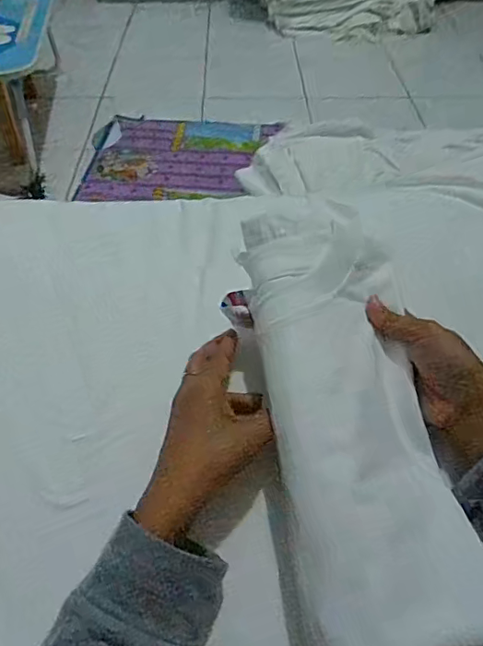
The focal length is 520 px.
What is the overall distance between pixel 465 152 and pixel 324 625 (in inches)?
50.64

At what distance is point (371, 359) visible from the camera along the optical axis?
1.318 ft

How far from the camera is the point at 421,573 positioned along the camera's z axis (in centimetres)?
30.9

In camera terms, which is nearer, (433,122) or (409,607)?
(409,607)

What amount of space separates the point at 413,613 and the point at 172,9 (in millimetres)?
2046

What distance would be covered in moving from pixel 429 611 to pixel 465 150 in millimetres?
1260

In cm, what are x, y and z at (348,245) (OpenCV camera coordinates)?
(8.6, -6.2, 43.4)

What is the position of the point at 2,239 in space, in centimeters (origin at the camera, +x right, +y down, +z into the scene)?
(-24.0, -8.3, 51.4)

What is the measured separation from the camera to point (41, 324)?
1.524ft

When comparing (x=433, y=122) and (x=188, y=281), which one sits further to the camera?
(x=433, y=122)

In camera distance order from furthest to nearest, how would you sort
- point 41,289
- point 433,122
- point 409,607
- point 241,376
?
1. point 433,122
2. point 41,289
3. point 241,376
4. point 409,607

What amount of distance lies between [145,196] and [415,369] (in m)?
0.98

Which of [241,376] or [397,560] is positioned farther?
[241,376]

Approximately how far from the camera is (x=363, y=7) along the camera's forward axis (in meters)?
1.88

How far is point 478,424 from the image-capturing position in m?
0.37

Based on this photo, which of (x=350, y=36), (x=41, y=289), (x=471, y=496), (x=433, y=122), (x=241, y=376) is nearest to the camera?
(x=471, y=496)

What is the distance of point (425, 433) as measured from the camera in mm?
388

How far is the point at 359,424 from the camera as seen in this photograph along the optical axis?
36.3cm

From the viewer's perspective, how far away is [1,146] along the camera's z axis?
50.00 inches

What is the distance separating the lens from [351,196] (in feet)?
3.29

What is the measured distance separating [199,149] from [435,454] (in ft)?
3.77

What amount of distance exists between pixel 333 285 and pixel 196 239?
17.0 centimetres

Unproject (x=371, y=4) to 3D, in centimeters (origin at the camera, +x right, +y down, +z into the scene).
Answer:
(42.6, -105.5, 186.7)
